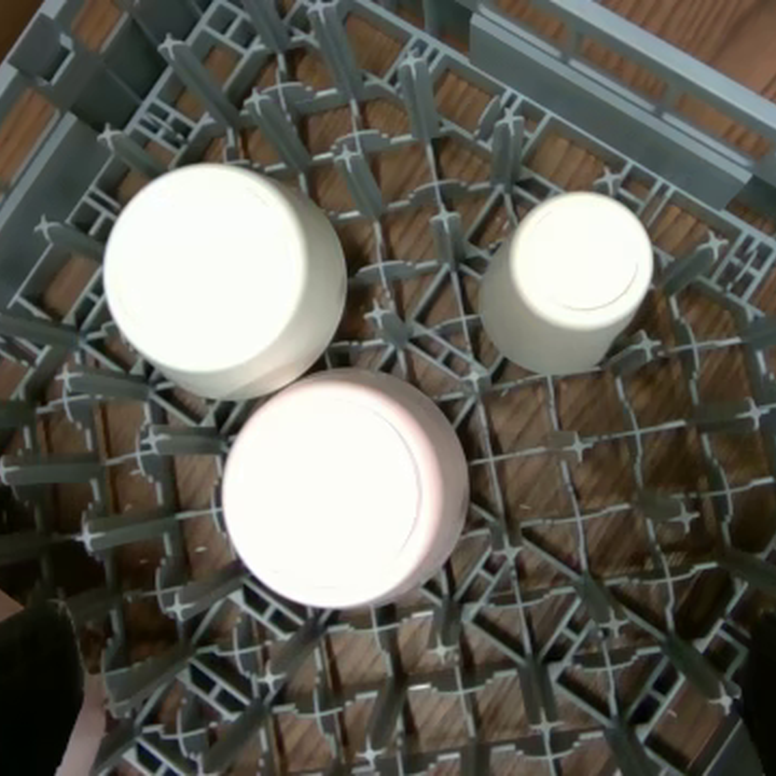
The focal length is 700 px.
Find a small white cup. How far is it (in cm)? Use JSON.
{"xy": [223, 251], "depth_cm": 32.0}
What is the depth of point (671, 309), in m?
0.376
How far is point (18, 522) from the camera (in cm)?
40.9
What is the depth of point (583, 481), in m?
0.379
